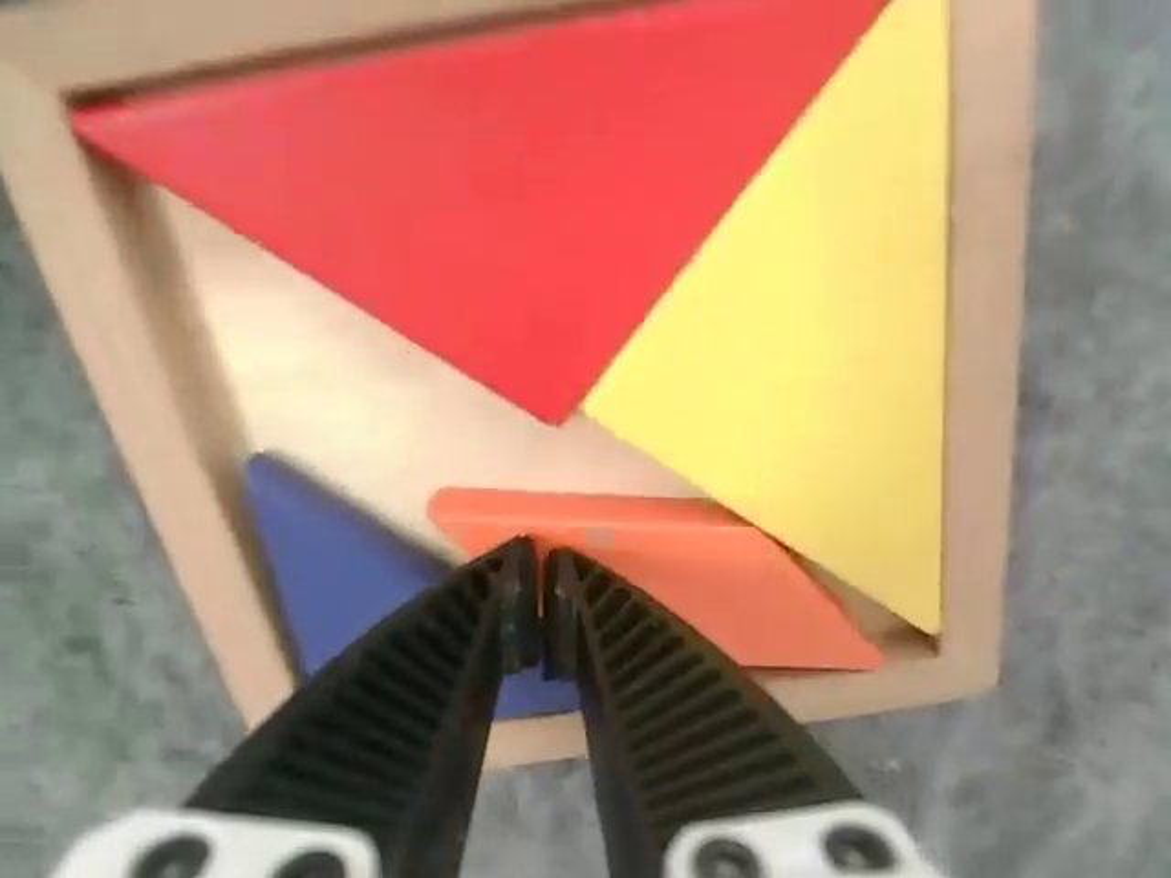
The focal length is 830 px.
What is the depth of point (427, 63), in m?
0.10
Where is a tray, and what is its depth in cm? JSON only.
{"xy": [988, 275], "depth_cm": 10.8}
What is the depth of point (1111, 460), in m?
0.13
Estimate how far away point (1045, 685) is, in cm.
15.0
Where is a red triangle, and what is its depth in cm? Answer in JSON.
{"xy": [494, 203], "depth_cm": 10.3}
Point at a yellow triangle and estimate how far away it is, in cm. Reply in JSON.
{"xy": [805, 368], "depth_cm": 11.3}
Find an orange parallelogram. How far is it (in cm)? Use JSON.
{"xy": [712, 569], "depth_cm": 12.8}
